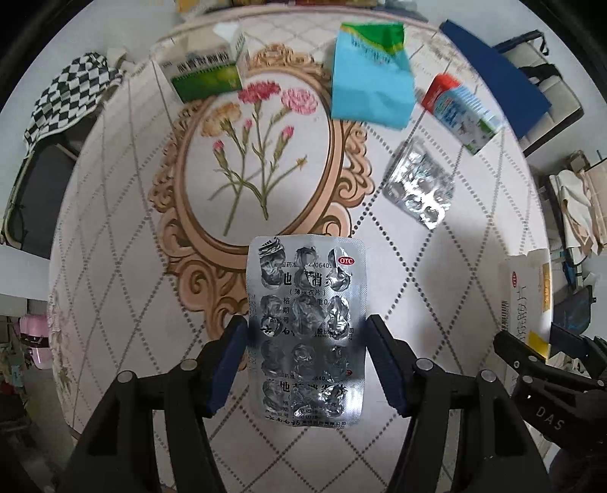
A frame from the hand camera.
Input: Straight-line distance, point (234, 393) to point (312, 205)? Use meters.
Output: Point (312, 205) lies at a distance from point (234, 393) of about 0.182 m.
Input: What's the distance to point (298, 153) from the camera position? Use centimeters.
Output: Point (298, 153) is at a depth of 21.1 cm.
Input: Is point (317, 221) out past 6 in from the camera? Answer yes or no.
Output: yes
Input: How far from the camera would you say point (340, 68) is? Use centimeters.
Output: The z-distance from the camera to point (340, 68) is 18.9 cm.
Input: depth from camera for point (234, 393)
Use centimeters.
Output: Point (234, 393) is at a depth of 17.5 cm.
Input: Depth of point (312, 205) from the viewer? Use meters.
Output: Seen from the camera, point (312, 205) lies at a depth of 0.202 m.
